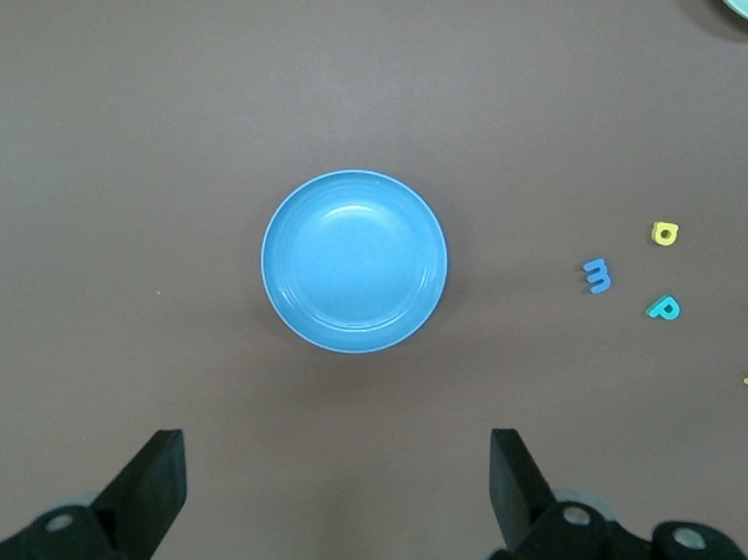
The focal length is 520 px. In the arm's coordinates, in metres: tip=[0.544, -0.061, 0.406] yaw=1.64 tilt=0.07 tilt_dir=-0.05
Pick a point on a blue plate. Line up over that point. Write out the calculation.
Blue plate: at (355, 258)
Where the gripper would land: (365, 243)
Offset right in the picture: about -0.012 m
Offset up in the picture: about -0.016 m
Picture right, in the arm's axes = (cos(yaw), sin(yaw)) = (cos(1.64), sin(1.64)) = (-0.069, 0.998)
Picture up, in the arm's axes = (-sin(yaw), cos(yaw)) = (-0.998, -0.069)
Move = offset right * picture right + offset up * picture up = -0.012 * (-0.069, 0.998) + (-0.016) * (-0.998, -0.069) = (0.017, -0.011) m
Target = tip + move = (0.544, -0.061) + (0.017, -0.011) = (0.561, -0.072) m
Distance to move = sqrt(0.017^2 + (-0.011)^2) = 0.02025 m
Lined up already (within 0.02 m)? 0.02025 >= 0.02, so no
